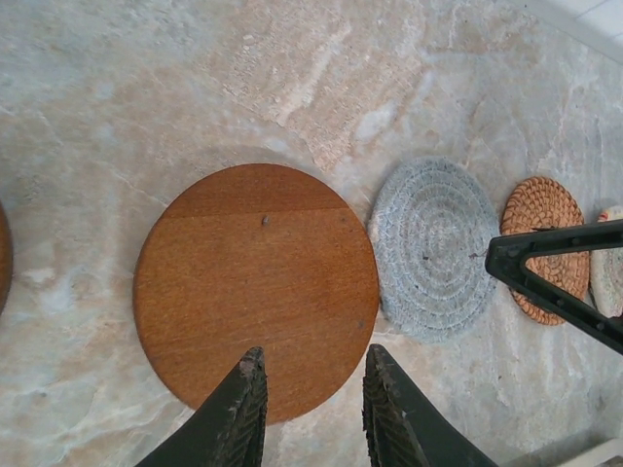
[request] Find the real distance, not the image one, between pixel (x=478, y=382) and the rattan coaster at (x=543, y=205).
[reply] 0.137 meters
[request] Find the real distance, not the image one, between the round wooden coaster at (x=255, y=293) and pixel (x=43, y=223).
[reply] 0.080 meters
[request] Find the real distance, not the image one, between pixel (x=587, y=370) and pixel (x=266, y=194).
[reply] 0.294 meters
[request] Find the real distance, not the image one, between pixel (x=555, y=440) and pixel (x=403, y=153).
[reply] 0.228 meters
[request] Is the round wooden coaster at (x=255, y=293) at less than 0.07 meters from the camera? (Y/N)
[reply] N
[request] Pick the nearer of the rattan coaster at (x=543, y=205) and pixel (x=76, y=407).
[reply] Pixel (x=76, y=407)
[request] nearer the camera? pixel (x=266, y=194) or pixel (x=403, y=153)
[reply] Pixel (x=266, y=194)
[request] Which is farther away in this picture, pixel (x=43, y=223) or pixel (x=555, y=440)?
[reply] Pixel (x=555, y=440)
